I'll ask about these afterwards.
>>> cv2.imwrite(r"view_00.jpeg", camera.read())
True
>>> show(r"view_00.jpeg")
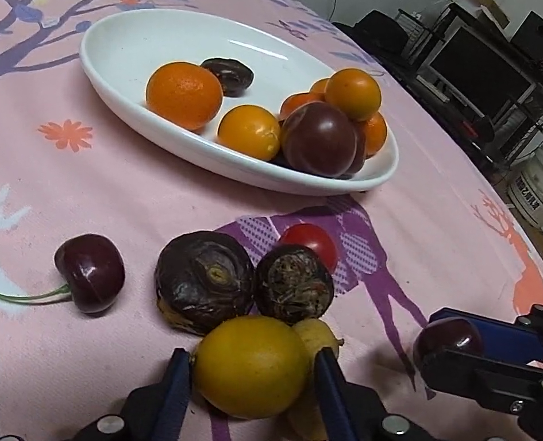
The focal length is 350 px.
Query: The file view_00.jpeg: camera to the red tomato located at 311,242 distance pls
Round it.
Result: around 17 cm
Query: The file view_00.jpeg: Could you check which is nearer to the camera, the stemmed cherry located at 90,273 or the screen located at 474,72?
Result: the stemmed cherry
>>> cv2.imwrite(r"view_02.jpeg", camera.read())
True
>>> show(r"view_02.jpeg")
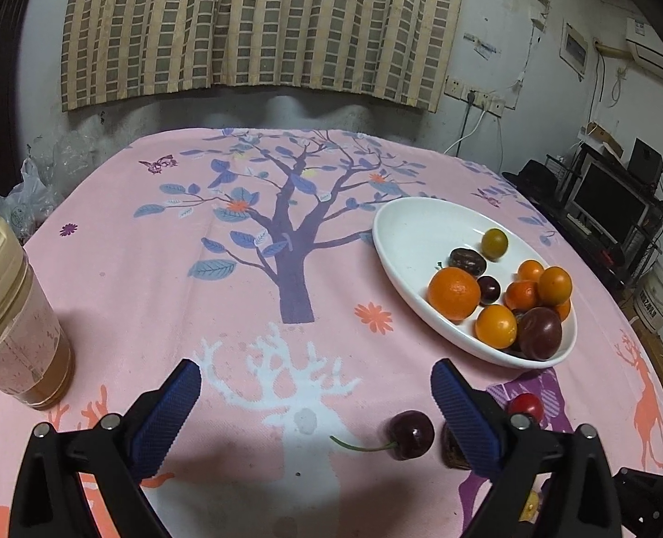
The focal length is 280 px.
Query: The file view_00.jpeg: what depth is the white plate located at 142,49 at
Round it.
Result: around 26 cm
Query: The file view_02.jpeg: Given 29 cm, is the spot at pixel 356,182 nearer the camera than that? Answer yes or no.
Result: no
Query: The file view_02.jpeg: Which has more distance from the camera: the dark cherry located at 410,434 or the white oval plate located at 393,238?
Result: the white oval plate
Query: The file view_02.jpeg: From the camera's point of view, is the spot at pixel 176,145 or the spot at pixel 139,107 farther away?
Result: the spot at pixel 139,107
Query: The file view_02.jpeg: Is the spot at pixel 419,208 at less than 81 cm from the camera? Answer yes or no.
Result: yes
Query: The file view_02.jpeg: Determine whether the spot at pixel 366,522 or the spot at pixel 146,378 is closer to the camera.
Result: the spot at pixel 366,522
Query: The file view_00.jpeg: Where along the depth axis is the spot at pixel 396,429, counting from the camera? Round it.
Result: around 7 cm
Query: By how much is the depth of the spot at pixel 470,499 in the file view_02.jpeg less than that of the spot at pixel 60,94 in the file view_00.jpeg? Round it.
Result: 8 cm
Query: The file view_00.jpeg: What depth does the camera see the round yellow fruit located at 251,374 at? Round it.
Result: around 10 cm
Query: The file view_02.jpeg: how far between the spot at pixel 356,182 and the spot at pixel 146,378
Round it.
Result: around 37 cm
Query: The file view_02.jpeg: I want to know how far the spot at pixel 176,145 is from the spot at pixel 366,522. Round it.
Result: around 58 cm
